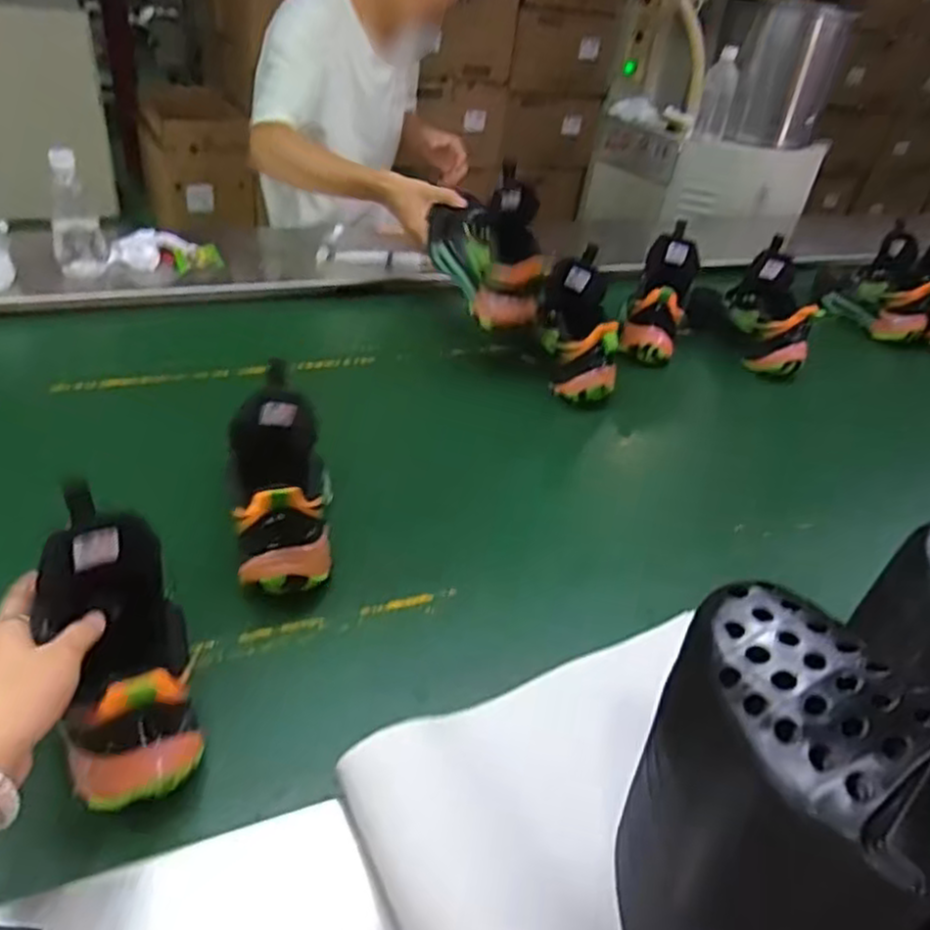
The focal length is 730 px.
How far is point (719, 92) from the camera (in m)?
1.58
